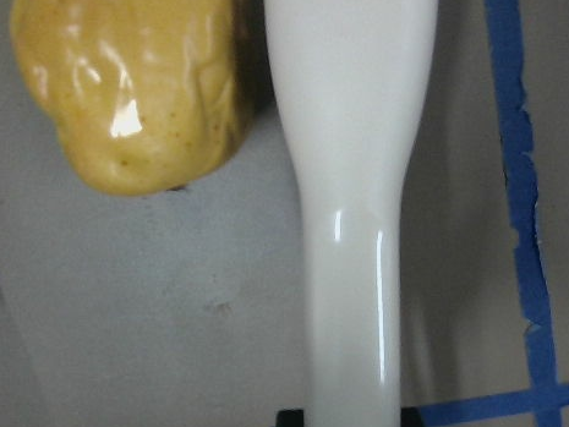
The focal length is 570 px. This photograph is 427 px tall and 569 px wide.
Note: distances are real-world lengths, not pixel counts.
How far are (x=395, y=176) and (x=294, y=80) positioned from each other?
0.101ft

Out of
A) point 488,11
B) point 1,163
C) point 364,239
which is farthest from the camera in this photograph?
point 1,163

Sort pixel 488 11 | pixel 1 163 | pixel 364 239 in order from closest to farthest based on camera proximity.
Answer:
1. pixel 364 239
2. pixel 488 11
3. pixel 1 163

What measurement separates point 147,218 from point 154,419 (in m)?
0.080

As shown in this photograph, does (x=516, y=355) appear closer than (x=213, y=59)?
No

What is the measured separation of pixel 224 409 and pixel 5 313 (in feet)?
0.287

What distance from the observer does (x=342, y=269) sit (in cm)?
12.6

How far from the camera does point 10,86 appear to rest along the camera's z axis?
0.614ft

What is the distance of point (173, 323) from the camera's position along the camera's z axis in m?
0.204

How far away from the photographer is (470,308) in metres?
0.193

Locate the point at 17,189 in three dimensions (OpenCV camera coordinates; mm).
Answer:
(-90, -8, 196)

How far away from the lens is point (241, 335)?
0.667 ft

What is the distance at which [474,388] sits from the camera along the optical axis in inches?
7.91

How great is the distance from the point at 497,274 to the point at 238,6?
0.120 metres

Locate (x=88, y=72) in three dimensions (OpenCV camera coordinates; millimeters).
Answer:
(-44, -32, 131)

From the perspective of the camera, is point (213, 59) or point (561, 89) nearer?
point (213, 59)

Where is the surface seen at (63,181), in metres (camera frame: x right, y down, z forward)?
(-0.074, -0.011, 0.194)

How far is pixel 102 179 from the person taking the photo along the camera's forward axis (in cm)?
14.4

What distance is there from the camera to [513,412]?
0.202 m

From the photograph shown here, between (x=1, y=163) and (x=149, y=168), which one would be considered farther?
(x=1, y=163)

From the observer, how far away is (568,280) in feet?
0.616

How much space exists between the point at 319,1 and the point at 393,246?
5.5 centimetres
